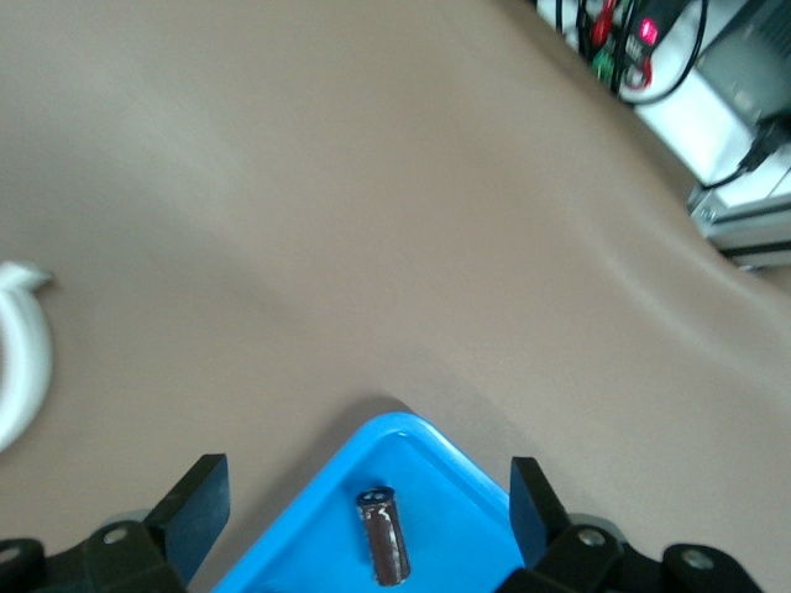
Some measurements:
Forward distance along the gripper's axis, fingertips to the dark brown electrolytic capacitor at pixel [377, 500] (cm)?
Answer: 15.9
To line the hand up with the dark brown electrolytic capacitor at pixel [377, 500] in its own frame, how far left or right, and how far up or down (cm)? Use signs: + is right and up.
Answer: (-0.5, -9.0)
